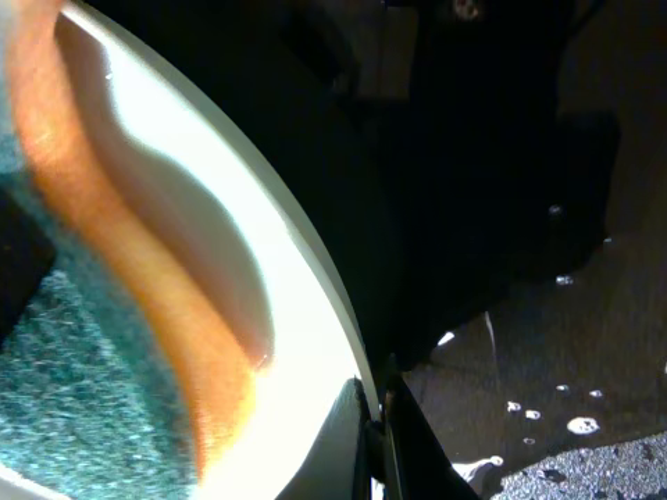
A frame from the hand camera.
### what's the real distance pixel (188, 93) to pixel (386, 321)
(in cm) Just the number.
6.0

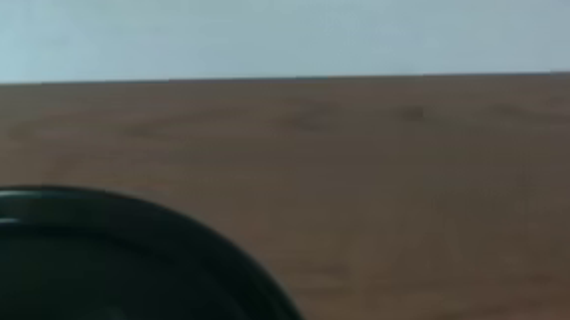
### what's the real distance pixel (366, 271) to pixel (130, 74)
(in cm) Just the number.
33.3

